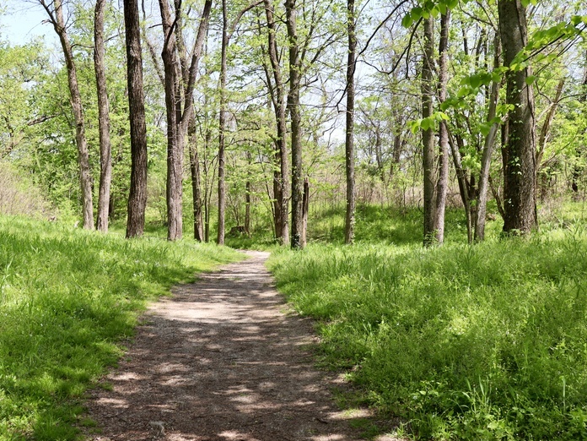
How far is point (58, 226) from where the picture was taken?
40.5 feet

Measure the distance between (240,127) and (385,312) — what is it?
21542mm

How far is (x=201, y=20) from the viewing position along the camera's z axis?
14.4m

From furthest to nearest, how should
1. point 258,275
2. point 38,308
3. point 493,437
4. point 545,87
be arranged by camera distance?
point 545,87 → point 258,275 → point 38,308 → point 493,437

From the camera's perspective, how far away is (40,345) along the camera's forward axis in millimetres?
4912

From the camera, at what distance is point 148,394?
456 cm

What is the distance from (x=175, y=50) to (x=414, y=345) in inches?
496

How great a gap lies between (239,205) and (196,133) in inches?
485

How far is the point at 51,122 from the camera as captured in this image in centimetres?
3015

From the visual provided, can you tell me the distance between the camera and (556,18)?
592 inches

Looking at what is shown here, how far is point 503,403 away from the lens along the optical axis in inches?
146

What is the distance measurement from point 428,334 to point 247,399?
6.34ft

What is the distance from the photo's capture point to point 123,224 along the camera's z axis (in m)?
35.7

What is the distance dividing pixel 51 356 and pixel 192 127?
1917 centimetres

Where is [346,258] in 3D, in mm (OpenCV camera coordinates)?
(1072, 772, 9775)

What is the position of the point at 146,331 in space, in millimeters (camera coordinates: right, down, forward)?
(-2043, 1533, 6349)

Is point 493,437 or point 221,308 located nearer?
point 493,437

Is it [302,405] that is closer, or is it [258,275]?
[302,405]

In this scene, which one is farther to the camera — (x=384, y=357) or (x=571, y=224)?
(x=571, y=224)

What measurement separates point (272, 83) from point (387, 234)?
10391mm

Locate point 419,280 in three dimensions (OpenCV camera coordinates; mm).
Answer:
(1703, 818, 6516)

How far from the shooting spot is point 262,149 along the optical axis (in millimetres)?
27489

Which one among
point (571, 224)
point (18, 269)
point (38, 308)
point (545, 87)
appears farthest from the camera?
point (545, 87)
